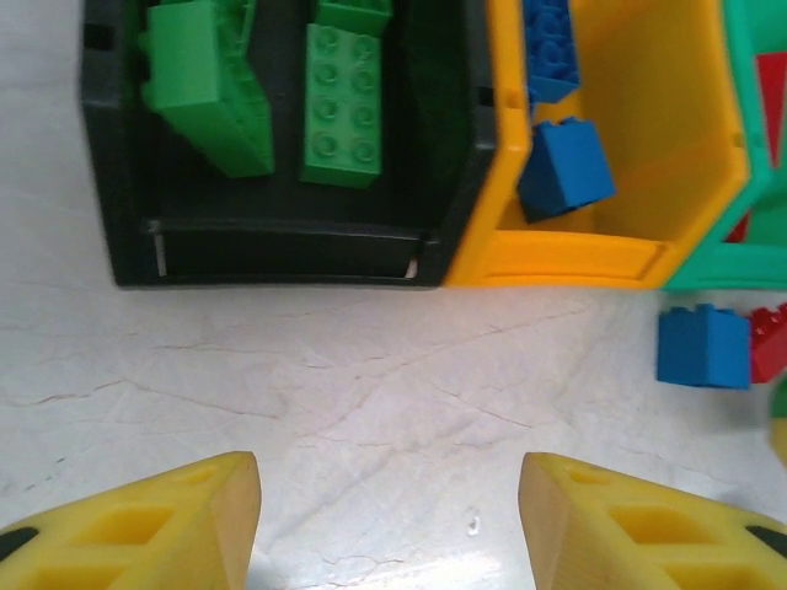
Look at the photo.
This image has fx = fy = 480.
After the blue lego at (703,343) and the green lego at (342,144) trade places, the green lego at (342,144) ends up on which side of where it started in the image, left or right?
Right
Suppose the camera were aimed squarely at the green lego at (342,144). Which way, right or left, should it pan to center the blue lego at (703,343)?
Right
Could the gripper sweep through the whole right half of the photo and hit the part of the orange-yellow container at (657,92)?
Yes
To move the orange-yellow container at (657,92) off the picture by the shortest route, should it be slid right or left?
Right
